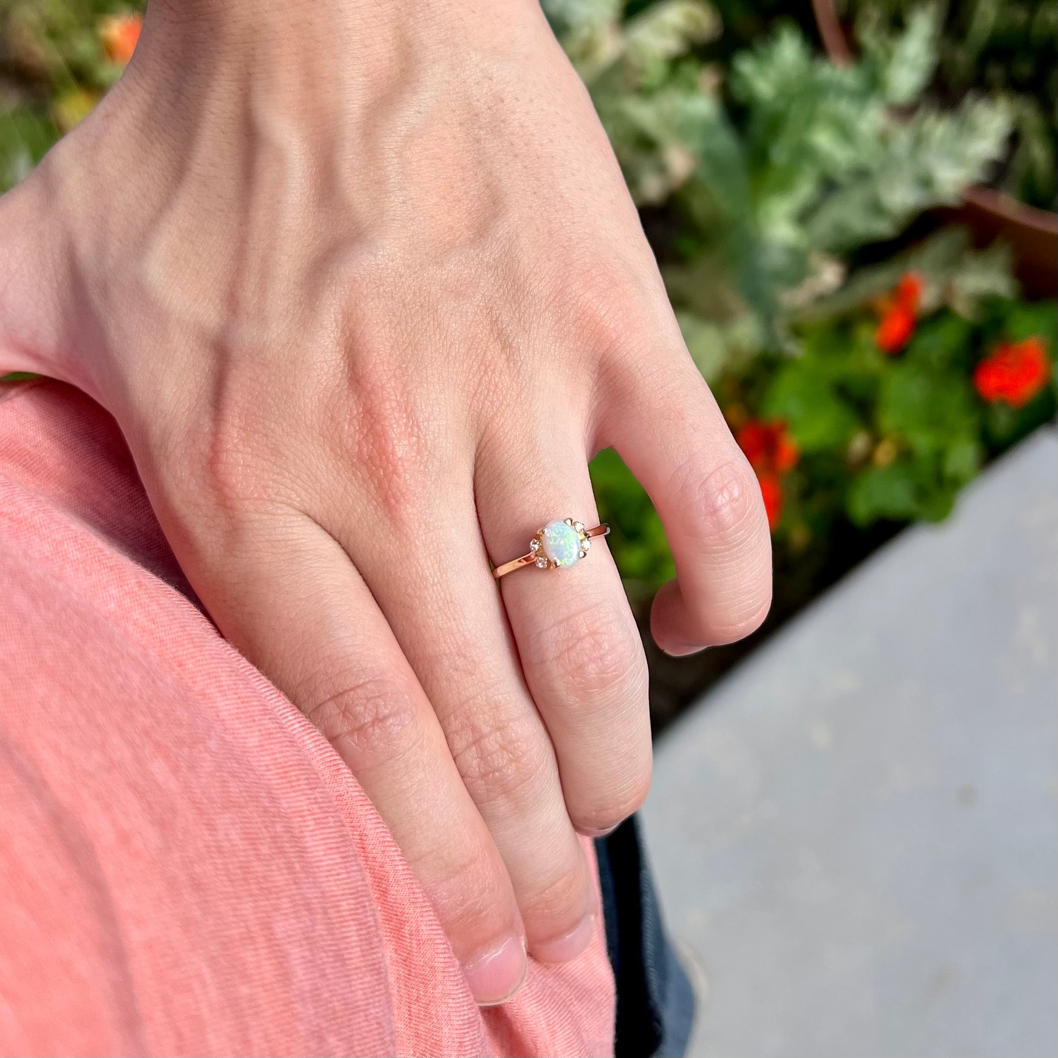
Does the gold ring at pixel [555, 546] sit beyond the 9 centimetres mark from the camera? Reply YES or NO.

YES.

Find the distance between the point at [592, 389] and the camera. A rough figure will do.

It's 20 centimetres away.

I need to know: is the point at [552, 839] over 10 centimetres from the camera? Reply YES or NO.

YES.

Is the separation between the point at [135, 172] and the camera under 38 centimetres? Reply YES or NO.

YES.

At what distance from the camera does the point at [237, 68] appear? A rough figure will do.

About 21 centimetres from the camera.

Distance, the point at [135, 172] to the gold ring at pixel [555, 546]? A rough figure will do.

Looks like 9 centimetres.

